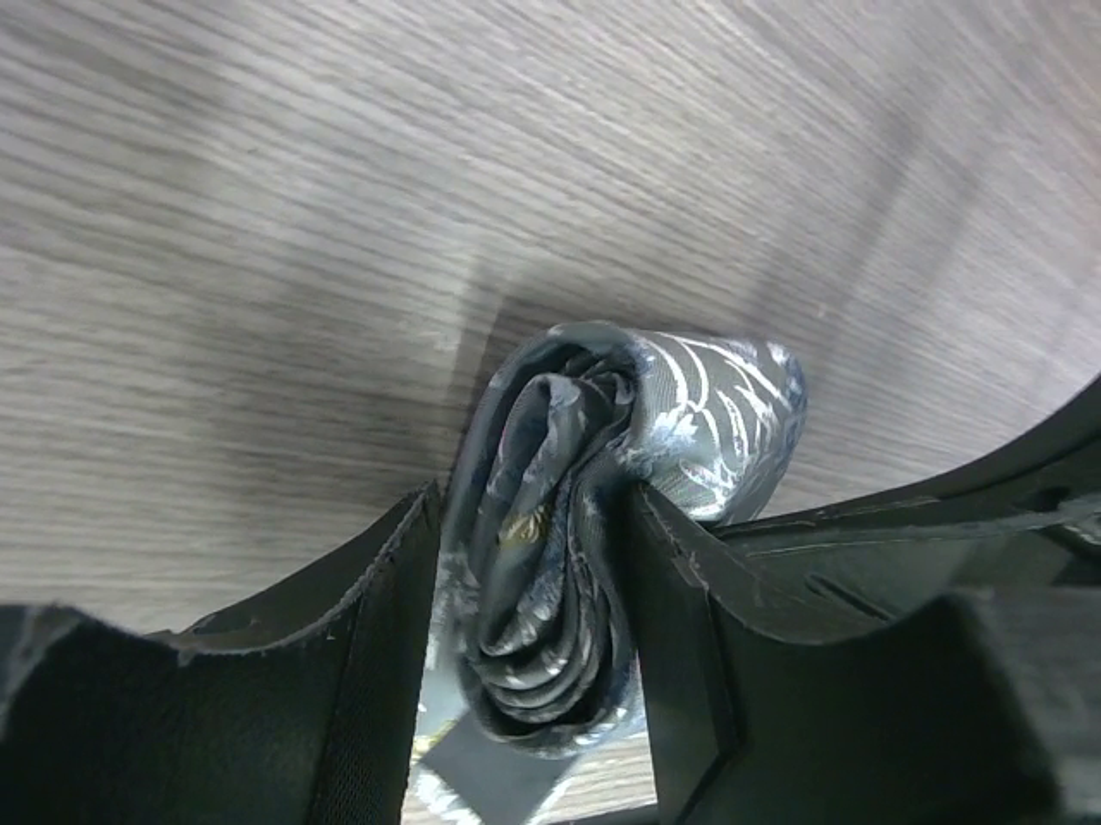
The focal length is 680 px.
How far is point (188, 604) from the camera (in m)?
0.132
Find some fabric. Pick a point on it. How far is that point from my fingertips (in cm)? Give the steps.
Where the fingertips would meet: at (536, 499), depth ≈ 14.9 cm
Fabric: at (597, 408), depth ≈ 13.3 cm
Forward = object depth - fingertip depth = 13.3 - 14.9 = -1.6 cm
Right of the fingertips ≈ 1.2 cm
Down from the fingertips ≈ -2.0 cm
Distance = √(forward² + right² + down²) = √((-1.6)² + 1.2² + (-2.0)²) = 2.8 cm
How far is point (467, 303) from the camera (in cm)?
14.3
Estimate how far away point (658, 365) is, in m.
0.129
